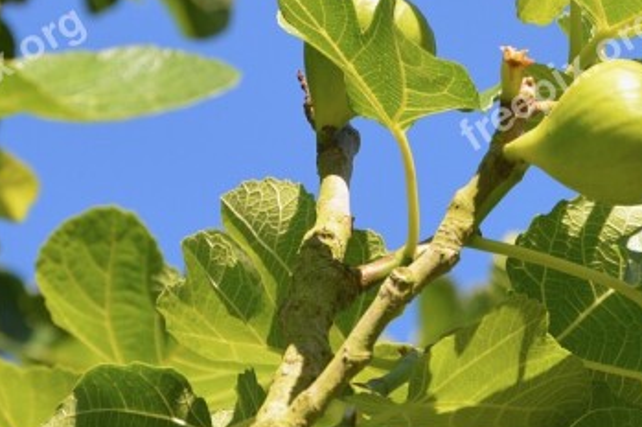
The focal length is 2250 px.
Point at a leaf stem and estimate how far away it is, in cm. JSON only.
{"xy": [409, 196], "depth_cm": 61.3}
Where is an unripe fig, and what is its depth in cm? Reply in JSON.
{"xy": [609, 135], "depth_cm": 56.4}
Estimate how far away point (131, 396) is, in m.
0.603
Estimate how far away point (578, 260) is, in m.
0.622
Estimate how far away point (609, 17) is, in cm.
62.8
